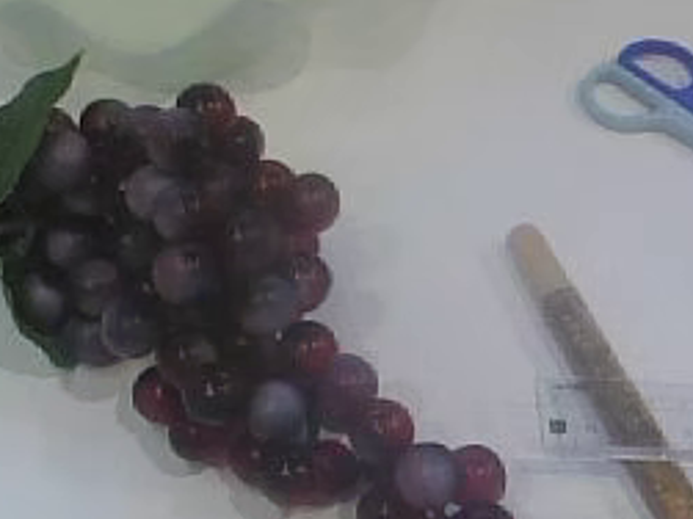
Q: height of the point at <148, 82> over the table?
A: 2.1 cm
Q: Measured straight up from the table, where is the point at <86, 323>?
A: 1.9 cm
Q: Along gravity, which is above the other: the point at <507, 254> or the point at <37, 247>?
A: The point at <37, 247>
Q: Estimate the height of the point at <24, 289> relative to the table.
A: 2.4 cm
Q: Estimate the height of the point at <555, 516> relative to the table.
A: 0.0 cm
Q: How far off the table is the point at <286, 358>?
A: 3.7 cm
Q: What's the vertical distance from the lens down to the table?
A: 35.5 cm
